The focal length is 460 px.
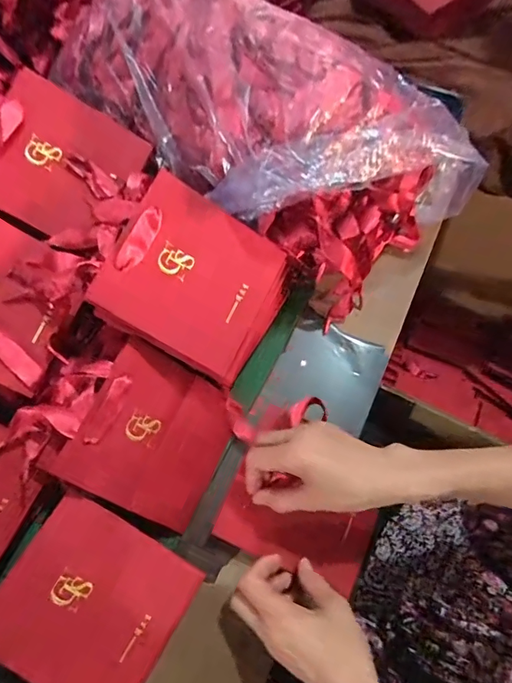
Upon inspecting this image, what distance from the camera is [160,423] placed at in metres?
0.417

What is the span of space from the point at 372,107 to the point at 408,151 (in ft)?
0.189

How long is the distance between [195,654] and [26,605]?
0.766ft

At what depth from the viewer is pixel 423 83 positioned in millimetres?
640

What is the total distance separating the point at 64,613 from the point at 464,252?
2.703 ft

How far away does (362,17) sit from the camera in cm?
72.4

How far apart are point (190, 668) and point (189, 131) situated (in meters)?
0.572

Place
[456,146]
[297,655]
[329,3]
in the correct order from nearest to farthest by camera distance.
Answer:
[297,655] → [456,146] → [329,3]

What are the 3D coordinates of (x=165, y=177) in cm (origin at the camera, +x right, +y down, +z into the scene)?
(-8.1, -14.2, 42.3)

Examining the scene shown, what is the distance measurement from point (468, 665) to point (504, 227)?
667 mm

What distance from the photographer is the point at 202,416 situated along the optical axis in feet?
1.445

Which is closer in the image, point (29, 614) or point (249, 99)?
point (29, 614)

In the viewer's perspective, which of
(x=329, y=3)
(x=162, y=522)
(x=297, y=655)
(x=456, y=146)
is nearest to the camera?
(x=297, y=655)

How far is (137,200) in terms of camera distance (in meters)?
0.423

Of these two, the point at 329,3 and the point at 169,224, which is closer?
the point at 169,224

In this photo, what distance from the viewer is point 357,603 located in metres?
0.508

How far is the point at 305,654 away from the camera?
325 mm

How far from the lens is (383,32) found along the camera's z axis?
2.333 feet

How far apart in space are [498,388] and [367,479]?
1.872ft

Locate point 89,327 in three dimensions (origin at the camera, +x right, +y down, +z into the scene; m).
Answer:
(-0.165, -0.012, 0.450)

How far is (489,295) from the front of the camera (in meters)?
0.895

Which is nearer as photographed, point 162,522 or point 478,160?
point 162,522

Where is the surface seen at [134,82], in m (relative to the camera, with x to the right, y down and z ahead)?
(-0.125, -0.260, 0.495)
